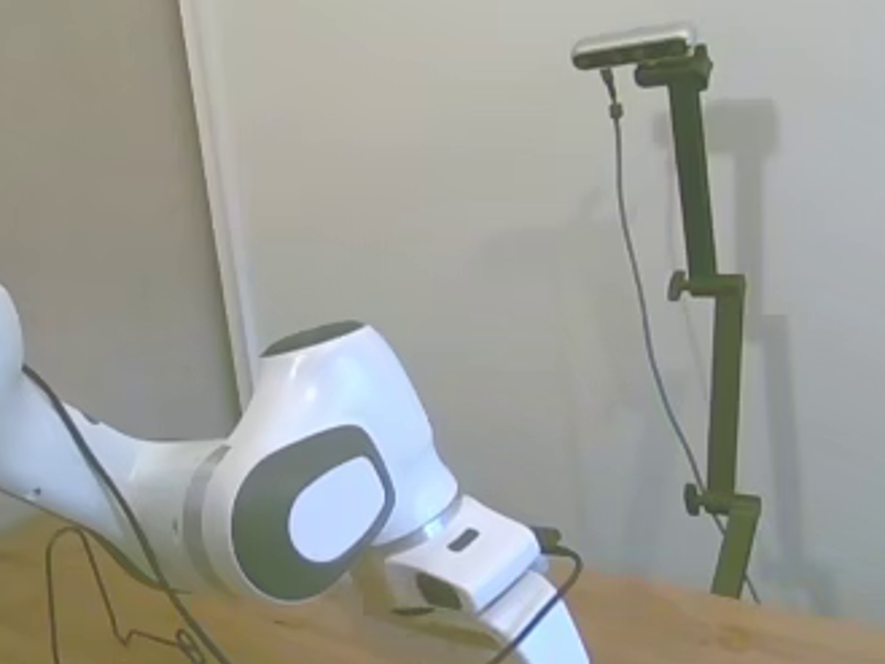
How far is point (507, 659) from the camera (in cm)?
62.8
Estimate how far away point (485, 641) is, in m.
0.642
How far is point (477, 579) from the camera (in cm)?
60.2
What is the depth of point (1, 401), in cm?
49.2
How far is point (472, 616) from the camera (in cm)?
61.7
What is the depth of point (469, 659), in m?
0.663
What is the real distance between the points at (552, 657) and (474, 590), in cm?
6.2
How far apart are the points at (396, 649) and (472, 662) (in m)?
0.084
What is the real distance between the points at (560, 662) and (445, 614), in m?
0.072
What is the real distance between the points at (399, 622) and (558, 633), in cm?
13.1
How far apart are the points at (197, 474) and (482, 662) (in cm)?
21.6
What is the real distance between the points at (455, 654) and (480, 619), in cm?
7.2
